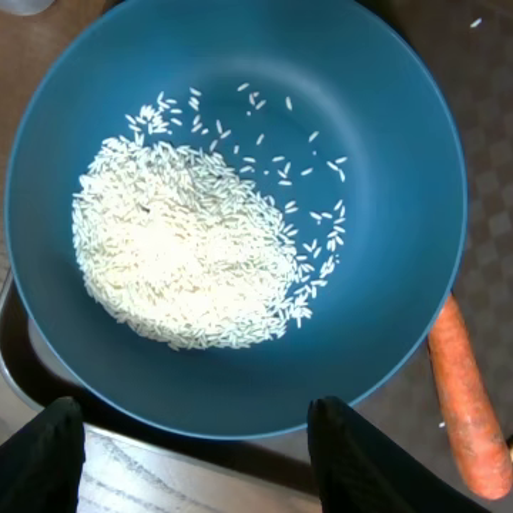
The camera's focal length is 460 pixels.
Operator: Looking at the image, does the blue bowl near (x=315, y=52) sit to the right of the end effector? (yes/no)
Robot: Yes.
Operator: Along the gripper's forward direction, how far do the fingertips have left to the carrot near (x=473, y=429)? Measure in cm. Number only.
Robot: 11.4
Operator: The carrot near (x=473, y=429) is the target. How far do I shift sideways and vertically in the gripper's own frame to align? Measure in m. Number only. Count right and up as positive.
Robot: (0.152, -0.123)
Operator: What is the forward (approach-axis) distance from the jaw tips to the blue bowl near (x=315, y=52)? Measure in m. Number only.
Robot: 0.164
